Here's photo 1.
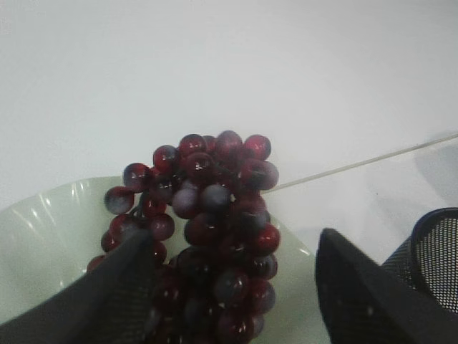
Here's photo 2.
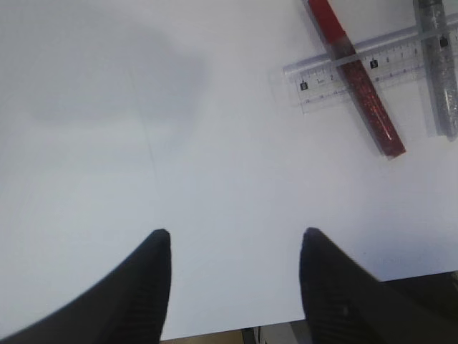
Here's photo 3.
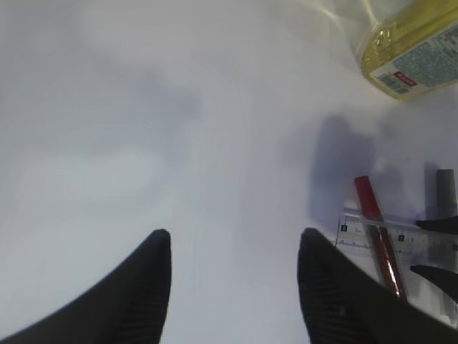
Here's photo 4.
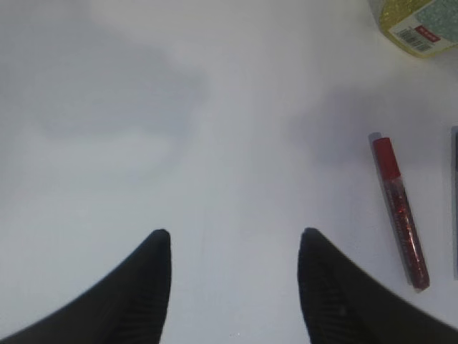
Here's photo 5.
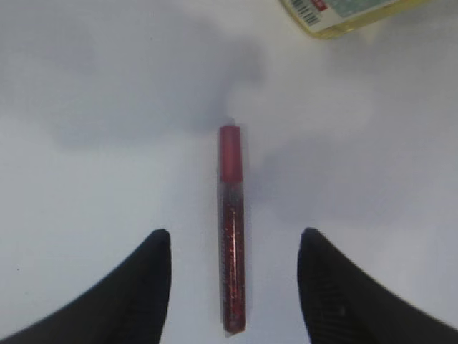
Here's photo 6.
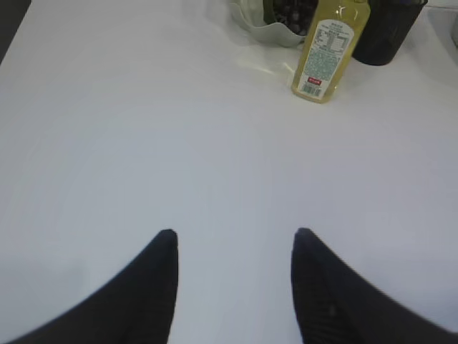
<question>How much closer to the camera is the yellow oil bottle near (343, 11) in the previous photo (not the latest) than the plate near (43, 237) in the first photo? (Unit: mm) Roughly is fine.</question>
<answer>38</answer>
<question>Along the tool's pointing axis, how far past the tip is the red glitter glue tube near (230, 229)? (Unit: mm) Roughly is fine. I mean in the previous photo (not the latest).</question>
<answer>74</answer>
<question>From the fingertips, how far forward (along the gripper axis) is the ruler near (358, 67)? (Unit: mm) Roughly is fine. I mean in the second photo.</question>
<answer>152</answer>
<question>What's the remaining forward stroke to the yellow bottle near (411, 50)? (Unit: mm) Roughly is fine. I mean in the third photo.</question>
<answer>154</answer>
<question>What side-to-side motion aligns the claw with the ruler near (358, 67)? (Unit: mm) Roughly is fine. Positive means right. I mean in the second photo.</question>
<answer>86</answer>
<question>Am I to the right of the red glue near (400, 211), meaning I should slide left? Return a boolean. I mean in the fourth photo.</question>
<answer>False</answer>
